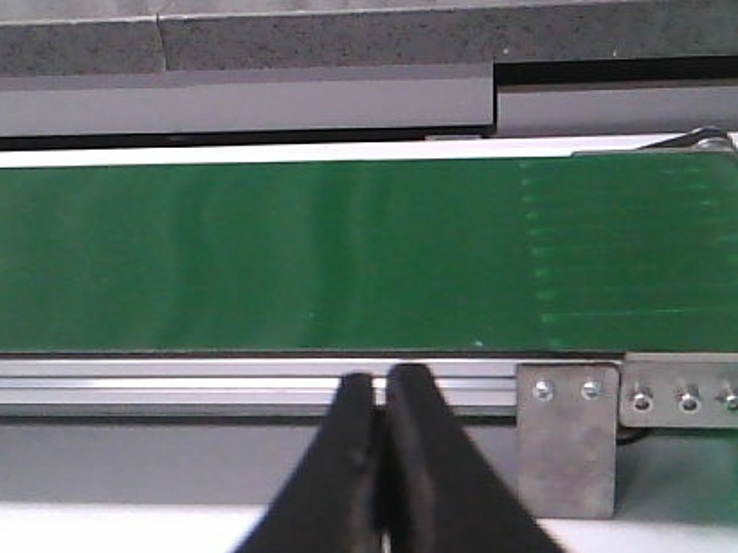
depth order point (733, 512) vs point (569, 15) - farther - Point (569, 15).
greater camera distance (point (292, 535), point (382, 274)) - Point (382, 274).
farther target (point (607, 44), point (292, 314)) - Point (607, 44).
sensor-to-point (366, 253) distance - 366 mm.
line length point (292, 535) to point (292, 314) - 257 mm.
